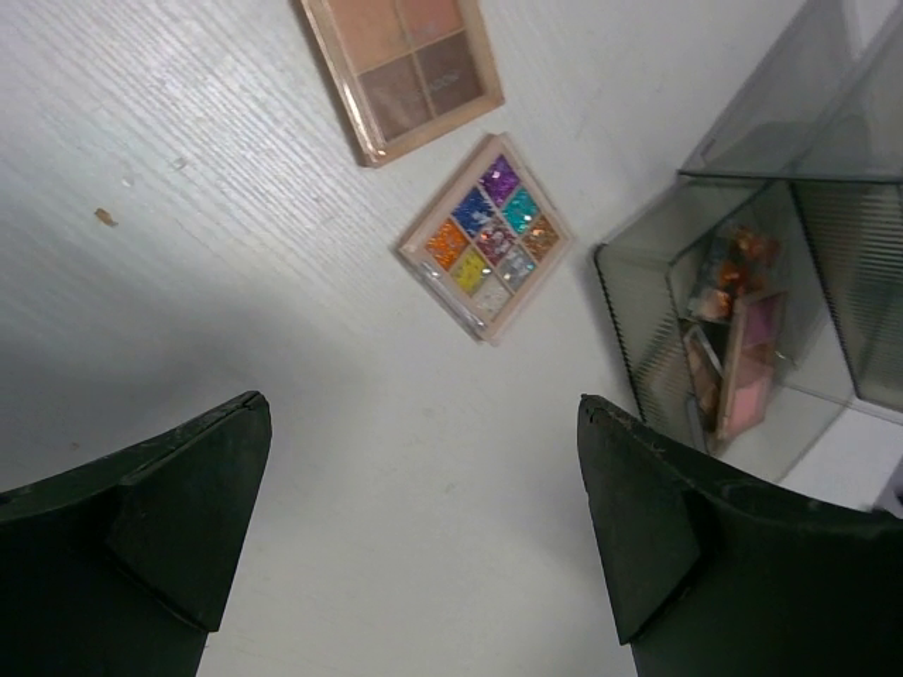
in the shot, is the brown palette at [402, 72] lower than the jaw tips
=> No.
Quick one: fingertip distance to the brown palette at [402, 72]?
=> Measured from the fingertips, the brown palette at [402, 72] is 13.5 centimeters away.
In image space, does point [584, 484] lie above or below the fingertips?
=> In the photo, point [584, 484] is below the fingertips.
